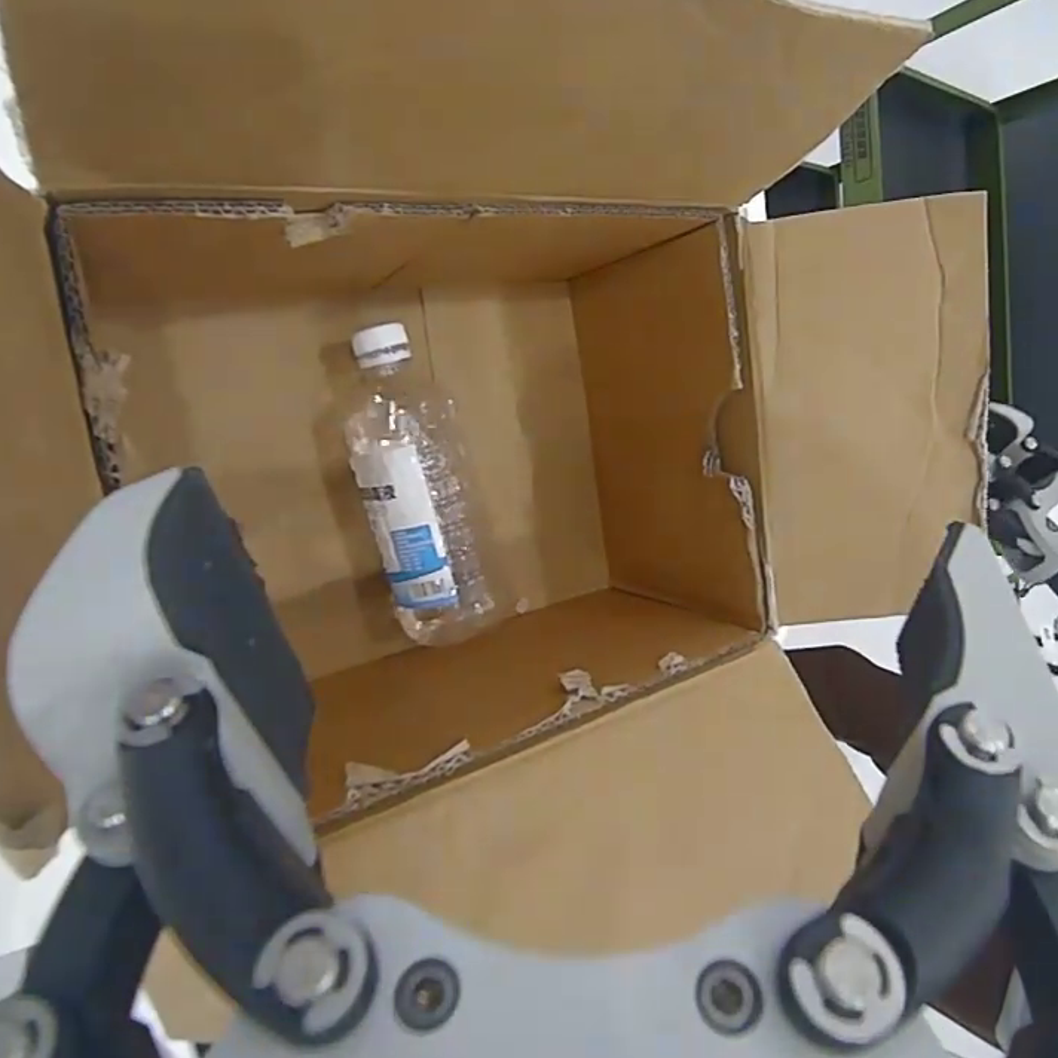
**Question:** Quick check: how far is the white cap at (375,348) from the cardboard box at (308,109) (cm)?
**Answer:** 17.8 cm

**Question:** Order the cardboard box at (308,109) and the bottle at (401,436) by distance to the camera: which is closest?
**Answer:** the cardboard box

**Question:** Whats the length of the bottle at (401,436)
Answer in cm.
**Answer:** 18.3 cm

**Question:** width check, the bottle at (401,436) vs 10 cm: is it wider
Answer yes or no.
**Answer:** no

